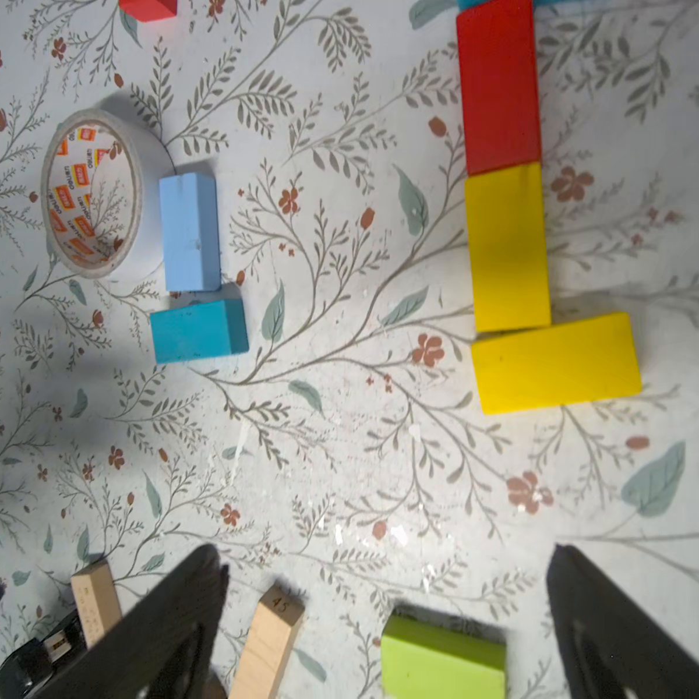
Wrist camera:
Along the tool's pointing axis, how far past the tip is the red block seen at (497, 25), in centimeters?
Approximately 12.7cm
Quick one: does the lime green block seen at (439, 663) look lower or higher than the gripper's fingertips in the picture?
Lower
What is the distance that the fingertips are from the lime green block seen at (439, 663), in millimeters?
Approximately 133mm
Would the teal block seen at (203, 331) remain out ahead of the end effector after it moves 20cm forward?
No
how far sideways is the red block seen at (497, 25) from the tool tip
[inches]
Right by 1.6in
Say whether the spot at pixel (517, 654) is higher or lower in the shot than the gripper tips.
Lower
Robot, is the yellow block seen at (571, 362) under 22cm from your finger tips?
Yes
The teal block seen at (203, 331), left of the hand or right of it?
Left
